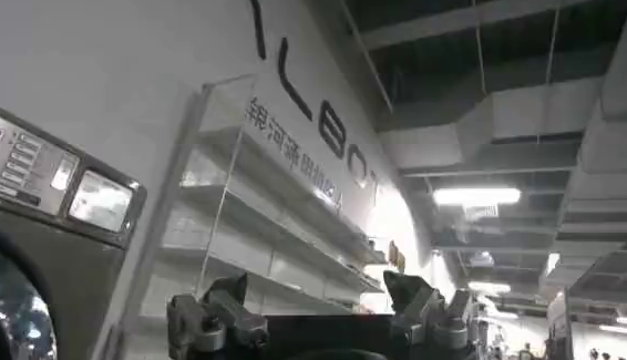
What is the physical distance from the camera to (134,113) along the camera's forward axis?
170.7 centimetres

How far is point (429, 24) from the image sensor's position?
150.04 inches

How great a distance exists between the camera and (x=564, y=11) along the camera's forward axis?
3.86 metres

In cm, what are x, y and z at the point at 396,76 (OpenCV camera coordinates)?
(112.2, -139.9, 510.3)

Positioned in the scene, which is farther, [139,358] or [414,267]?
[414,267]

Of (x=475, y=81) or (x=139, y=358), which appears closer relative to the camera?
(x=139, y=358)

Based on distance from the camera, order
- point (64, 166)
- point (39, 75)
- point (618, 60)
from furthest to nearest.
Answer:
point (618, 60) > point (39, 75) > point (64, 166)

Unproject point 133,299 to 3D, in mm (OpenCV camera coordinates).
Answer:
(-829, 550, 1633)

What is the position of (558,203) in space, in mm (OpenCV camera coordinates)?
(4287, 412, 6480)

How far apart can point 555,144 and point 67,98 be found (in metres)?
5.90

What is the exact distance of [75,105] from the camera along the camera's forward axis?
4.802ft

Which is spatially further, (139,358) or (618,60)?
(618,60)

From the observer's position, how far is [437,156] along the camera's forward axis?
5.32 metres

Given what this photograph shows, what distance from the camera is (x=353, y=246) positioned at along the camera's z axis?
3779 mm

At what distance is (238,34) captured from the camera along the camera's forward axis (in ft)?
8.01

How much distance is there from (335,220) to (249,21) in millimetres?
1653

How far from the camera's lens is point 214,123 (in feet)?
6.29

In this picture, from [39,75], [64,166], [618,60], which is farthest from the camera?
[618,60]

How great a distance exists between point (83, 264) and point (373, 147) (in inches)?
177.28

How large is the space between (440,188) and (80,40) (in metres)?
6.01

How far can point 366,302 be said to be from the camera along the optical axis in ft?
14.34

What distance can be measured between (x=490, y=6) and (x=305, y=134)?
213.2cm

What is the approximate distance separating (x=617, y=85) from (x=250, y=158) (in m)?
3.73
